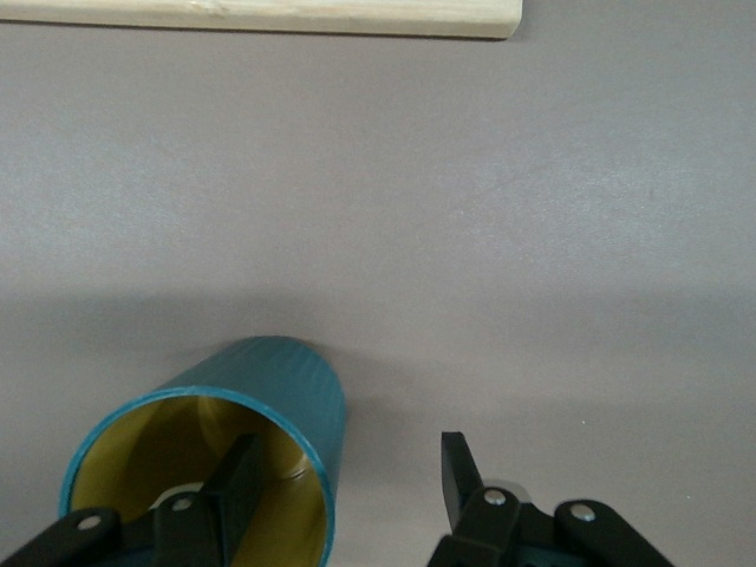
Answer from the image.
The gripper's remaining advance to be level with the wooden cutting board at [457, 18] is 0.056 metres.
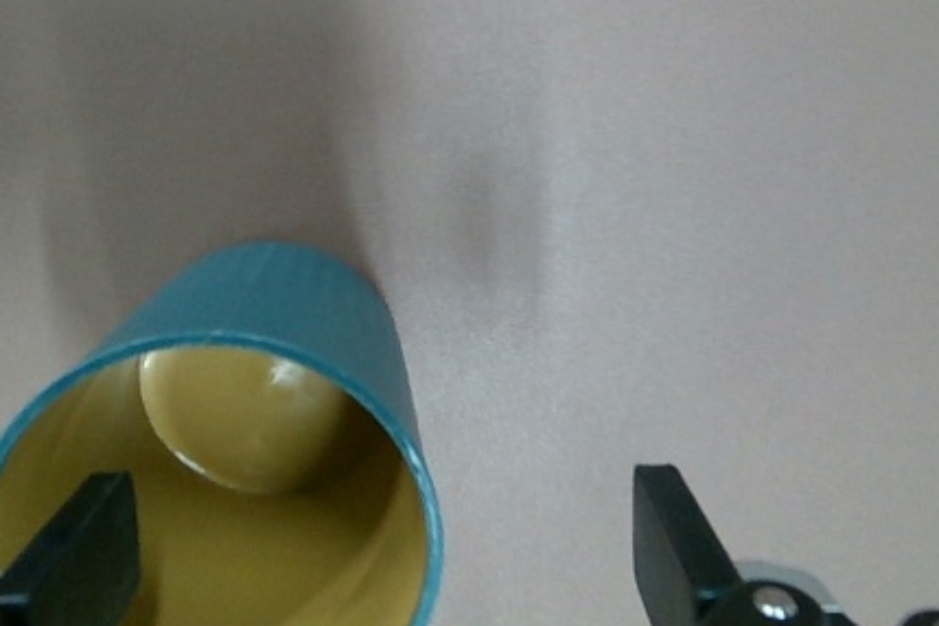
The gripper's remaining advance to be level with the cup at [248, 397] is 0.066 metres.
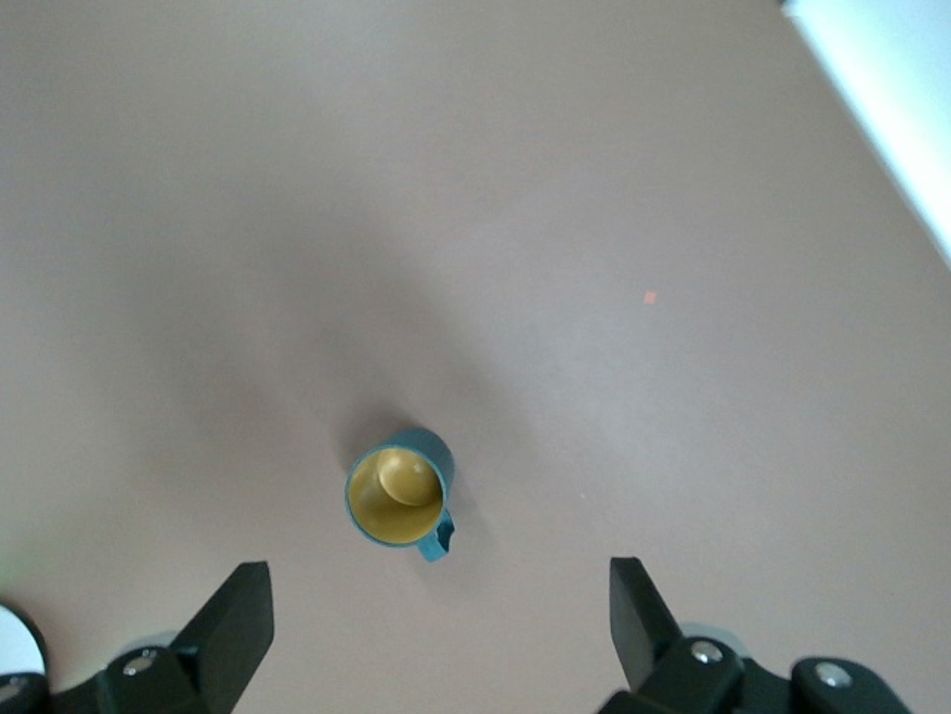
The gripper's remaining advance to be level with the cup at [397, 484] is 0.363 metres.
